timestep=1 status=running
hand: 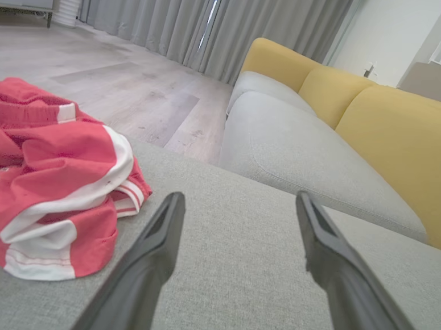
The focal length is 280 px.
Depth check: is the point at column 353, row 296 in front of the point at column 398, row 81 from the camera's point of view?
yes

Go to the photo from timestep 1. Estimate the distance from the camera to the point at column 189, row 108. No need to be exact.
Measured from the camera, the point at column 189, row 108 is 207 centimetres away.

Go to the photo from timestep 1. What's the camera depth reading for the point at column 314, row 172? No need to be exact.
From the lens, the point at column 314, row 172 is about 70 centimetres away.

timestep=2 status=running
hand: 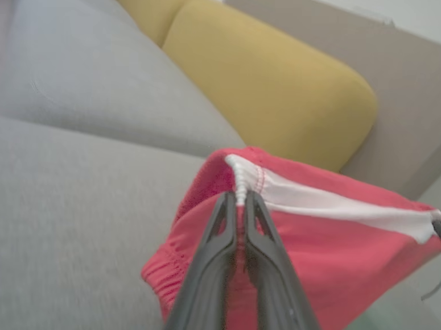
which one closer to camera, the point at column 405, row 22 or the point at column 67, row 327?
When the point at column 405, row 22 and the point at column 67, row 327 are compared by distance to the camera, the closer is the point at column 67, row 327.

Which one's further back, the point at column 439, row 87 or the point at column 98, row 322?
Between the point at column 439, row 87 and the point at column 98, row 322, the more distant from the lens is the point at column 439, row 87.

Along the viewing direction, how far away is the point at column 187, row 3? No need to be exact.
From the lens, the point at column 187, row 3 is about 148 centimetres away.

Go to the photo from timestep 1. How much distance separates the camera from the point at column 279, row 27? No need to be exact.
The point at column 279, row 27 lies at roughly 343 centimetres from the camera.

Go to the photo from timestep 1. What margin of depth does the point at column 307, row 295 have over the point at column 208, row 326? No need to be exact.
The point at column 307, row 295 is more remote from the camera than the point at column 208, row 326 by 6 centimetres.

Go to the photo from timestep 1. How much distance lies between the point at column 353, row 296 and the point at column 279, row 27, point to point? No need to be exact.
The point at column 353, row 296 and the point at column 279, row 27 sit about 385 centimetres from each other.

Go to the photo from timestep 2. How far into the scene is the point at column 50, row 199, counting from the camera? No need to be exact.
The point at column 50, row 199 is at a depth of 24 centimetres.

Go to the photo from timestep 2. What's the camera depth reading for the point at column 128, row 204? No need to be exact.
The distance between the lens and the point at column 128, row 204 is 28 centimetres.

